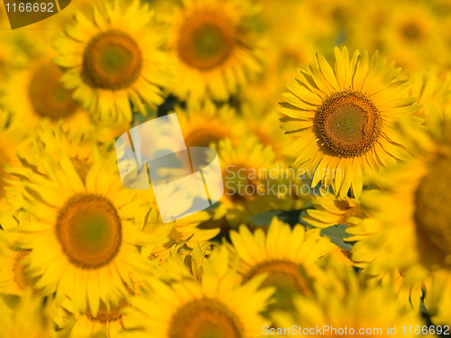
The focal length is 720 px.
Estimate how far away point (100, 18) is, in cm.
121.6
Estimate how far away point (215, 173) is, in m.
1.164
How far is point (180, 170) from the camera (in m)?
1.144
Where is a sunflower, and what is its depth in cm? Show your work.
Position in the image: (81, 232)
Opposite edges: (61, 153), (97, 312)
Span in pixels = sqrt((97 - 61)**2 + (312 - 153)**2) = 163 px
Real span ~ 20.2 cm
Depth = focal length * real span / span in pixels = 720 * 20.2 / 163 = 89.2 cm
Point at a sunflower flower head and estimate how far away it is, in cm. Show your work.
Position in the image: (346, 118)
Opposite edges: (323, 183), (368, 55)
Span in pixels = sqrt((368 - 323)**2 + (183 - 55)**2) = 136 px
Real span ~ 16.9 cm
Depth = focal length * real span / span in pixels = 720 * 16.9 / 136 = 89.5 cm
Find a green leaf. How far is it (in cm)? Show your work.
Position in the image: (338, 235)
Opposite edges: (325, 228), (352, 246)
Span in pixels = sqrt((352 - 325)**2 + (246 - 228)**2) = 32 px
Real span ~ 4.1 cm
Depth = focal length * real span / span in pixels = 720 * 4.1 / 32 = 92.2 cm
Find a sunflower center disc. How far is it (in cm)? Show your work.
Position in the image: (89, 231)
Opposite edges: (82, 195), (96, 268)
Span in pixels = sqrt((96 - 82)**2 + (268 - 195)**2) = 74 px
Real span ~ 9.3 cm
Depth = focal length * real span / span in pixels = 720 * 9.3 / 74 = 90.5 cm
